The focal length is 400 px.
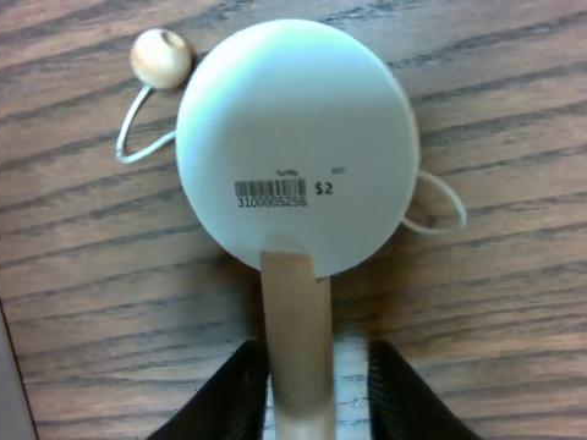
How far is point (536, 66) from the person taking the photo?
8.4cm

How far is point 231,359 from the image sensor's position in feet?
0.264

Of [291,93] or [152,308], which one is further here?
[152,308]

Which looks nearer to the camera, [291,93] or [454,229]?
[291,93]

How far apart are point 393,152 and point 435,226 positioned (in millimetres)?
32

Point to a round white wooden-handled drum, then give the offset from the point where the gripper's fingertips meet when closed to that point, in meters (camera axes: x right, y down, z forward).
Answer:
(295, 146), offset (-0.004, -0.048, -0.022)

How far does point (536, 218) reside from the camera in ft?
0.297

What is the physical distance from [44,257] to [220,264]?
4.5 centimetres

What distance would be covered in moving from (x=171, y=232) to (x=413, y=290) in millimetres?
61

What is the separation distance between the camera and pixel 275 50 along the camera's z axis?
7.0 cm

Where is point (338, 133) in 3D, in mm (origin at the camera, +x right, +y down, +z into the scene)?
(8, -15, 70)

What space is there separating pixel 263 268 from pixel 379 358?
3.0 centimetres

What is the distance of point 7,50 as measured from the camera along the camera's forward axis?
9.1 centimetres

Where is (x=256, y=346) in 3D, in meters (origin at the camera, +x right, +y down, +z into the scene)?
(-0.008, 0.028, 0.089)

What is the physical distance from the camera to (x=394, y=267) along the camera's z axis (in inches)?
3.77

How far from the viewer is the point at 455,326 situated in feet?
0.322

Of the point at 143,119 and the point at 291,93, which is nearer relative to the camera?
the point at 291,93

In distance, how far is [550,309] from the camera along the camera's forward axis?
0.095m
